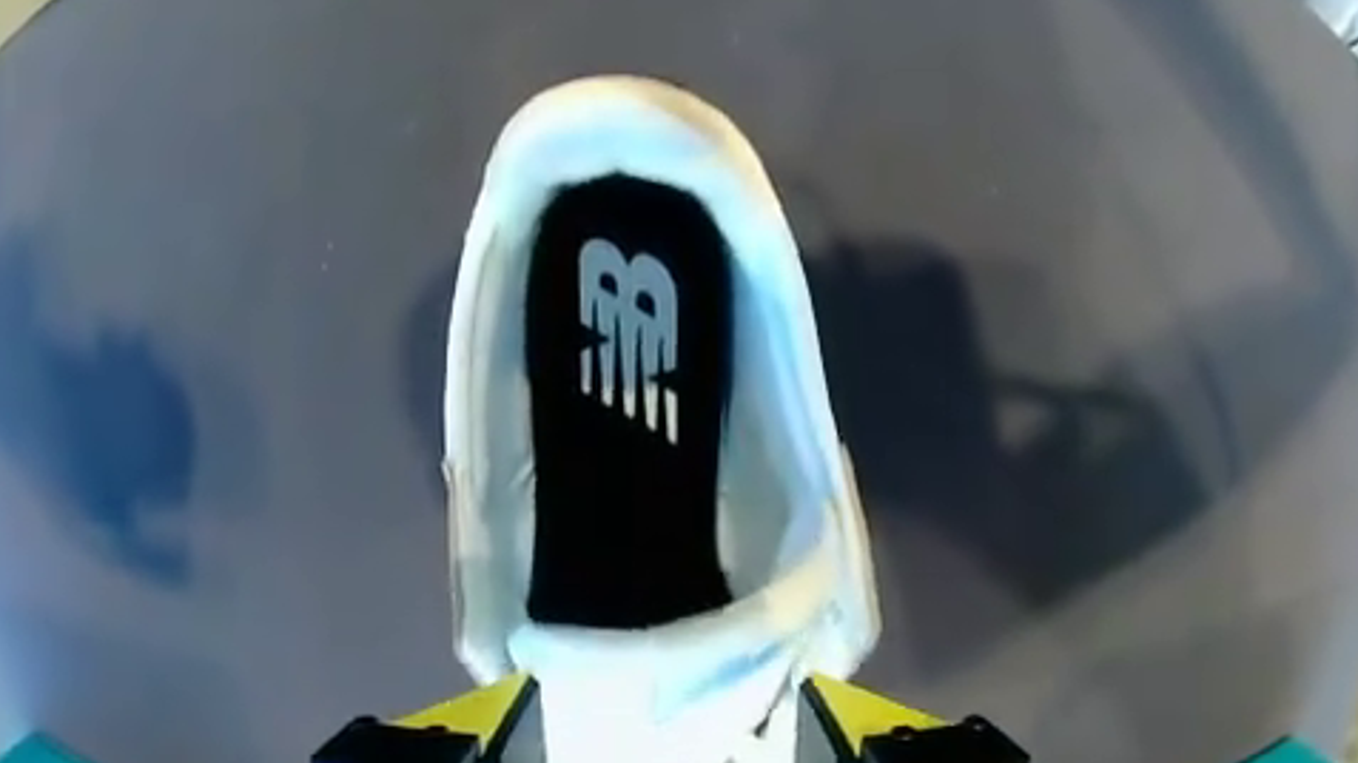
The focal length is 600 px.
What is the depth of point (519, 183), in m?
0.108
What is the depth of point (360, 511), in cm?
22.3
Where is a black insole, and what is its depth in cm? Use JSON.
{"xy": [630, 300], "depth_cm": 17.0}
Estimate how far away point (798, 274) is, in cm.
12.9
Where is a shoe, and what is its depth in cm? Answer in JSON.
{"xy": [656, 508], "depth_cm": 18.1}
